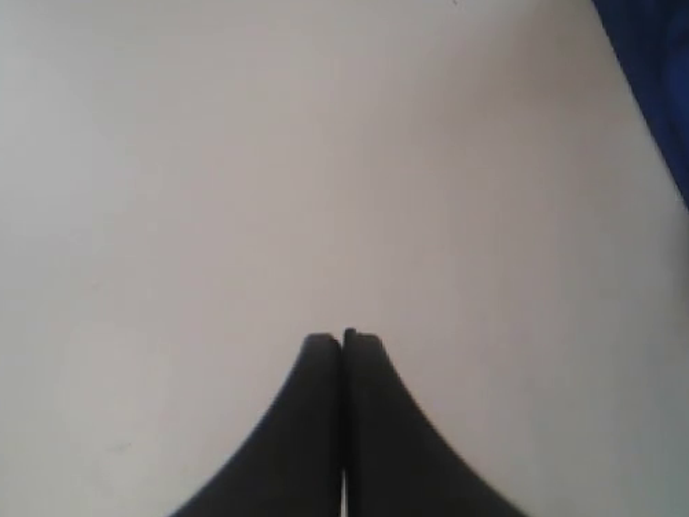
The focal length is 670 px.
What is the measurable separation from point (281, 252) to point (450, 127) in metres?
0.125

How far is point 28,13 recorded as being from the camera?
0.426m

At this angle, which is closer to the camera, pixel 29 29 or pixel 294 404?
pixel 294 404

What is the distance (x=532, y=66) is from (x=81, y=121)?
27.5 cm

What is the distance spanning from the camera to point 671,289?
359 millimetres

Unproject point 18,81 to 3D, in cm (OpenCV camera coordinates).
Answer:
(-20.0, -10.8, 40.8)

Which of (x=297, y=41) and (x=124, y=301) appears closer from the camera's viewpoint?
(x=124, y=301)

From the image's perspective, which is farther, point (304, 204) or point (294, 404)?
point (304, 204)

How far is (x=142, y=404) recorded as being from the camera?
33.9 centimetres

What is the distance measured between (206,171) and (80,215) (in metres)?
0.073

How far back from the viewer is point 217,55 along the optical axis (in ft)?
1.362

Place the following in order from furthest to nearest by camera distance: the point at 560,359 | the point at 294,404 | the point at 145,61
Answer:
the point at 145,61 → the point at 560,359 → the point at 294,404

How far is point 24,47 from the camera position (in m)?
0.417

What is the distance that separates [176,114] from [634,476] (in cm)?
30.8

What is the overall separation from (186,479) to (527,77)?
0.962 ft

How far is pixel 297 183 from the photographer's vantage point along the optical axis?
383mm

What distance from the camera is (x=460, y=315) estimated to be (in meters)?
0.355

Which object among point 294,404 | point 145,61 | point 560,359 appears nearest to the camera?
point 294,404

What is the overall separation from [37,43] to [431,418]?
328 mm

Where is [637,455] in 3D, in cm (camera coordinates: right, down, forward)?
(13.6, 9.1, 33.0)

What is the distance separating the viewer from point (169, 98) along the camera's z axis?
0.404 meters

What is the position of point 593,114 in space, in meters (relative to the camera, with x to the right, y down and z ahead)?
(0.146, -0.085, 0.397)

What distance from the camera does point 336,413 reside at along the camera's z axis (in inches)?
3.64
